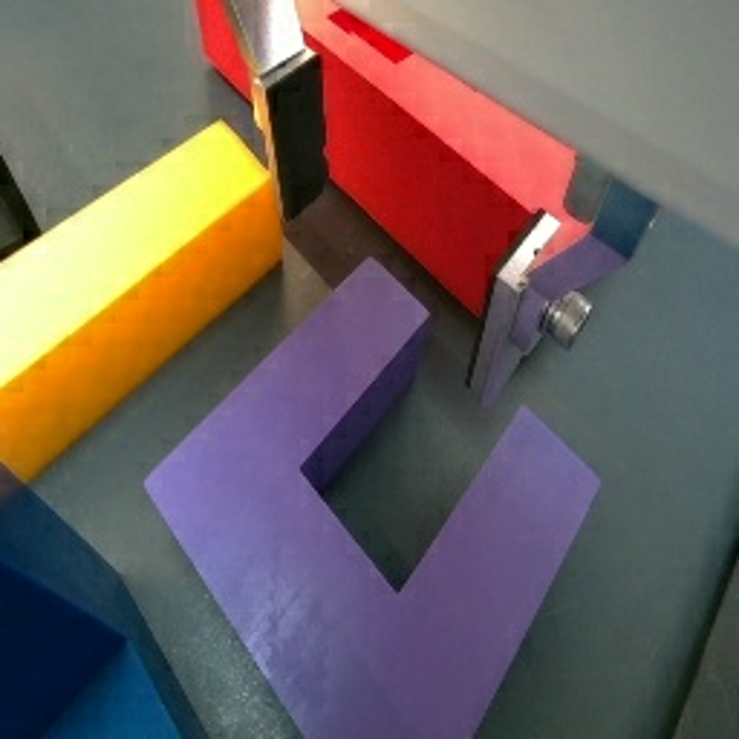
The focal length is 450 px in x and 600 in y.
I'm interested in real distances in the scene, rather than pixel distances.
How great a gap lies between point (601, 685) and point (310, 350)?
125mm

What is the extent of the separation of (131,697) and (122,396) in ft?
0.307

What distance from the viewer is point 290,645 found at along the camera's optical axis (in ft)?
0.377

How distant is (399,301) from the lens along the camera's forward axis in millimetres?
165

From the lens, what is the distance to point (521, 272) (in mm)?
99

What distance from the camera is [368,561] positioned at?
12.5cm

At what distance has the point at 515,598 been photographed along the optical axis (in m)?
0.123

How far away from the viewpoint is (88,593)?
0.097m

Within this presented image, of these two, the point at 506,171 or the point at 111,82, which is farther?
the point at 111,82

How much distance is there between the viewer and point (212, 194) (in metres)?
0.172

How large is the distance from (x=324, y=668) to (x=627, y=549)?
0.385ft

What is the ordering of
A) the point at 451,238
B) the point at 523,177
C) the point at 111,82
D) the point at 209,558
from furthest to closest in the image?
1. the point at 111,82
2. the point at 451,238
3. the point at 523,177
4. the point at 209,558

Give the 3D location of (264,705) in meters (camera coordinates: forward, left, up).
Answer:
(0.135, 0.029, -0.076)

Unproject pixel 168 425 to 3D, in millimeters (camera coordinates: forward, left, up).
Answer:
(171, 73, -16)

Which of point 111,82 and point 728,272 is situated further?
point 111,82

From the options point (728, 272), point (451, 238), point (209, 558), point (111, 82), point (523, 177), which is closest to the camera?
point (209, 558)

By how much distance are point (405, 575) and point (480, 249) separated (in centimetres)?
9.7

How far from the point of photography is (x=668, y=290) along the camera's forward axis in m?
0.219

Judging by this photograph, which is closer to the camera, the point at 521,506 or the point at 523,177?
the point at 521,506

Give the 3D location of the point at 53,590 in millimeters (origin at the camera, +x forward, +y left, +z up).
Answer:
(78, 54, -29)

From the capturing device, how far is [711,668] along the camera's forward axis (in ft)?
0.453

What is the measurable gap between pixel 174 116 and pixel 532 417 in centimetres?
22.4

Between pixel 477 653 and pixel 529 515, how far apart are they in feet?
0.114
